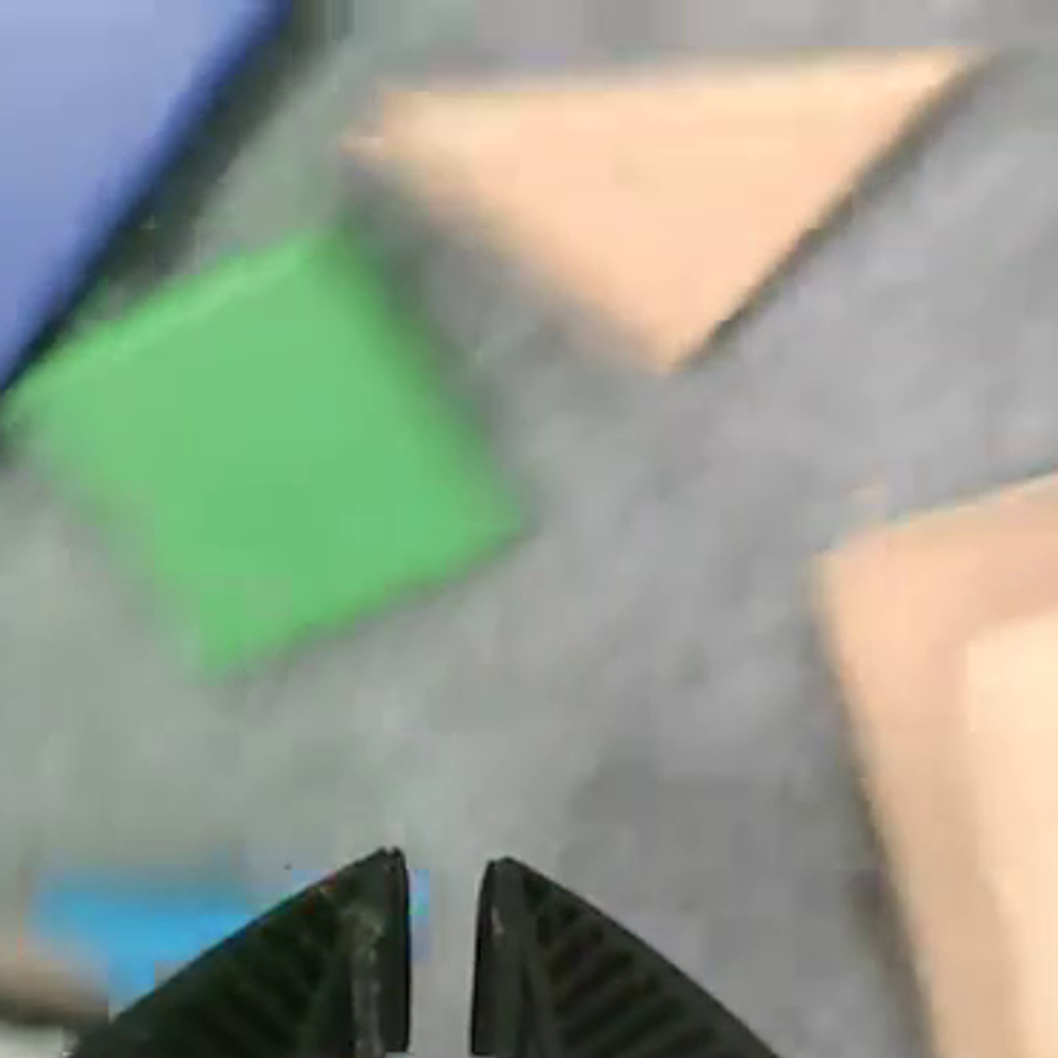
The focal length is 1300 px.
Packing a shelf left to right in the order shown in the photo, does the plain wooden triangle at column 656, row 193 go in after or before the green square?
after
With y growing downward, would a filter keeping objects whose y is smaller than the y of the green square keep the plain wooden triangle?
yes
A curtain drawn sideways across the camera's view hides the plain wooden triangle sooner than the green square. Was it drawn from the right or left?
right
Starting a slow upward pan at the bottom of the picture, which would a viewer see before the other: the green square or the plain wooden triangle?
the green square
